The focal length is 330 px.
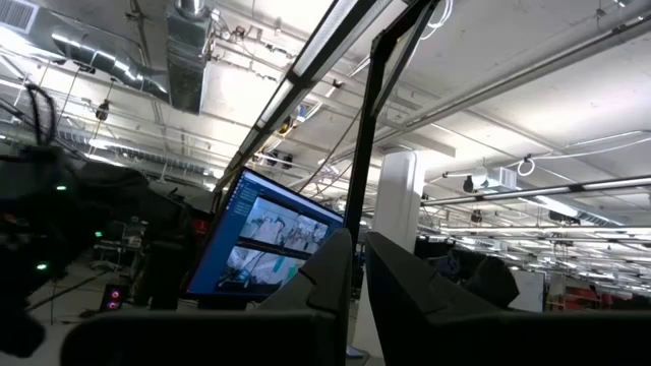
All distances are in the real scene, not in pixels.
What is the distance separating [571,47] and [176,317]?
5.826 ft

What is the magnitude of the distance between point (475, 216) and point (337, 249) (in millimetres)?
4264

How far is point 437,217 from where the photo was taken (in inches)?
161.72

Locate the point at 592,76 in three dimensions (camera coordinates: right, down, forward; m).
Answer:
(1.269, -0.527, 1.564)

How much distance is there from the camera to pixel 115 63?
2240 mm

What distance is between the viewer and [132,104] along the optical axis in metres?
3.17

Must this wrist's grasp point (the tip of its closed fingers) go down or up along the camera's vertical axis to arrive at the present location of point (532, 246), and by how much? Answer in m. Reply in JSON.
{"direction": "down", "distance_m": 0.732}

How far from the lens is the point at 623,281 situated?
3980mm

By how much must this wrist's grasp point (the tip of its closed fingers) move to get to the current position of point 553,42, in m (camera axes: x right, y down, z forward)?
(0.961, -0.641, 1.293)

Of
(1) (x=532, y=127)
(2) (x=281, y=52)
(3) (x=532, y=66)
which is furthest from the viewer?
(1) (x=532, y=127)

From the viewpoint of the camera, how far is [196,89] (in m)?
2.21

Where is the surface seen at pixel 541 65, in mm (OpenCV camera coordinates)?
(966, -548, 1476)

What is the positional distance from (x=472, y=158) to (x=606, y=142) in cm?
84.9

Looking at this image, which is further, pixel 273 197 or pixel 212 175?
pixel 212 175

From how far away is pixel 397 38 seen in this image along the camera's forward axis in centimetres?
65.2

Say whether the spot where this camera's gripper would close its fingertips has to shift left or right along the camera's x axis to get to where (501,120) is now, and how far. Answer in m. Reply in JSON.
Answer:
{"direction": "right", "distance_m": 1.099}

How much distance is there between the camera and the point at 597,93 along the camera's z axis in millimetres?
1646

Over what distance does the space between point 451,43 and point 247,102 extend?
162.9cm

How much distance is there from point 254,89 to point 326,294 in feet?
8.28

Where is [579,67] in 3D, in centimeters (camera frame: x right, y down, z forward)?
(118.6, -56.2, 153.9)

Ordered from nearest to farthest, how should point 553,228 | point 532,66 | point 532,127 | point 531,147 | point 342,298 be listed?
1. point 342,298
2. point 532,66
3. point 532,127
4. point 531,147
5. point 553,228

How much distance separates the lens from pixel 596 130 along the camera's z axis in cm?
193.8

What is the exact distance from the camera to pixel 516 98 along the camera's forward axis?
185.0cm

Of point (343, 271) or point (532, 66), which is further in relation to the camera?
point (532, 66)

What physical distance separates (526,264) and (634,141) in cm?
273.7

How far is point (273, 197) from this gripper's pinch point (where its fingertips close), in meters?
0.65

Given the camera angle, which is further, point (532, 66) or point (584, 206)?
point (584, 206)
